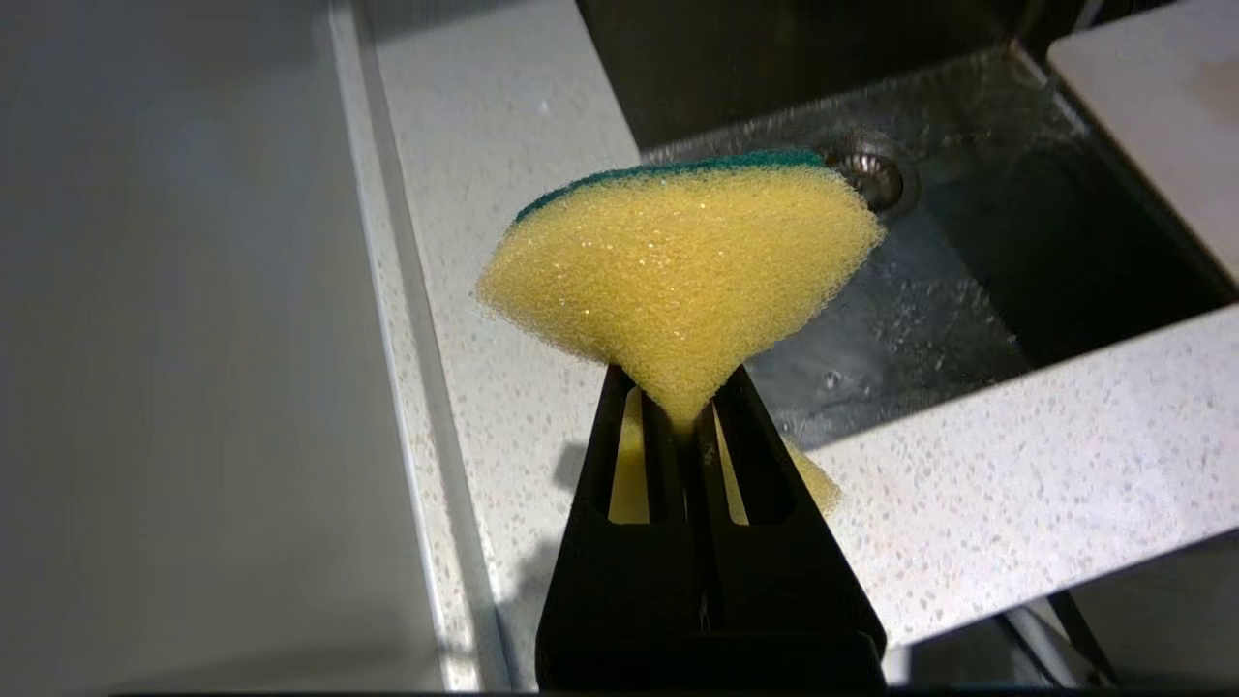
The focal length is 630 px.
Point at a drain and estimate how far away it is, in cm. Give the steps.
Pixel: (862, 156)
Edges: (842, 135), (911, 207)
Apparent size = √((911 − 842)² + (207 − 135)²) = 100 px
Real size ≈ 10.3 cm
Distance from the camera = focal length × real size / apparent size = 630 × 10.3 / 100 = 64.9 cm
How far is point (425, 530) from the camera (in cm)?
27.0
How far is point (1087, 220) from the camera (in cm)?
59.0
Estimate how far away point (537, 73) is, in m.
0.423
